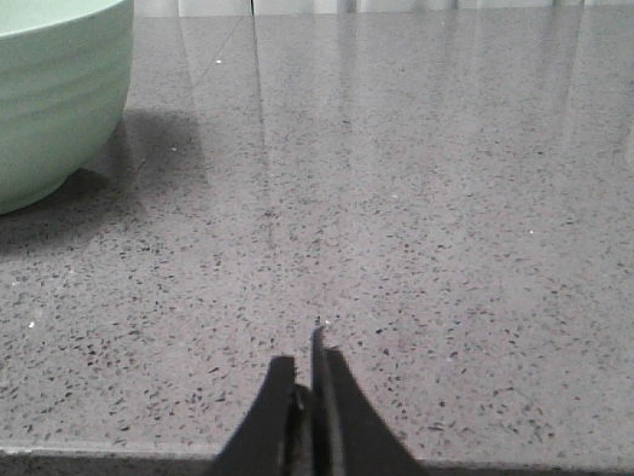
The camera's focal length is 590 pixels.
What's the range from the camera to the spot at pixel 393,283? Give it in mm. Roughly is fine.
approximately 249 mm
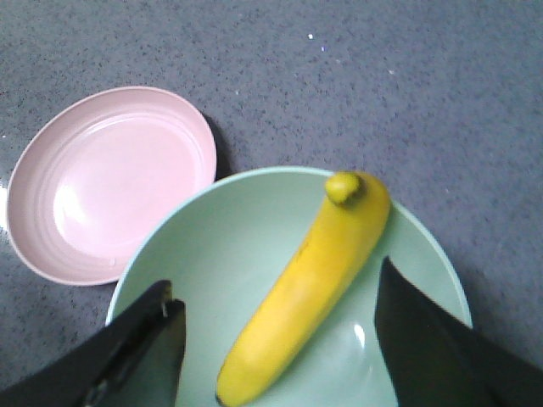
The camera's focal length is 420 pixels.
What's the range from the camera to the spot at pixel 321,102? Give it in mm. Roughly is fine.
approximately 396 mm
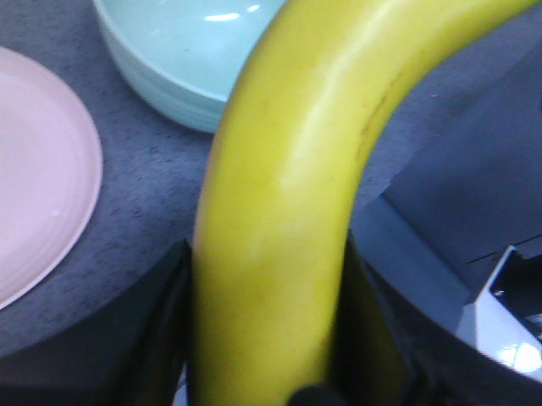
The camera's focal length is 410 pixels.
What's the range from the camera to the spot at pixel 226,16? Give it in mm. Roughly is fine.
approximately 392 mm
